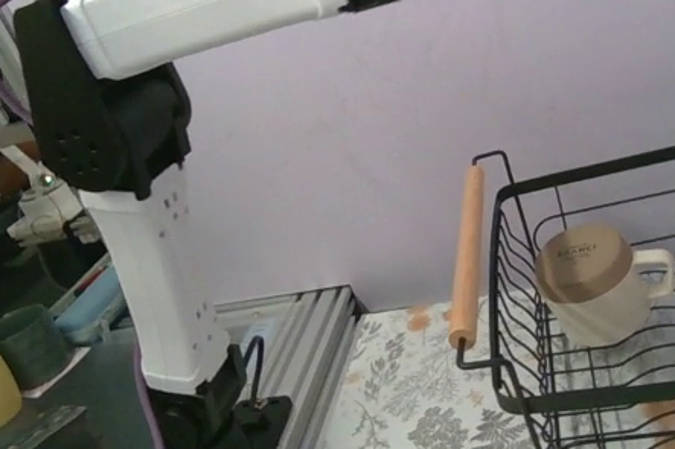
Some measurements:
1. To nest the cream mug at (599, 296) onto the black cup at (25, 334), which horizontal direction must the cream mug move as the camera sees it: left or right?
left
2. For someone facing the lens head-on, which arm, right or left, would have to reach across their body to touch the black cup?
left
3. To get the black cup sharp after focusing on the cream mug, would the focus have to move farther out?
yes
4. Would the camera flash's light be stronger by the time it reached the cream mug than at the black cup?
yes
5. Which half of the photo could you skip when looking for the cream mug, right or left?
left
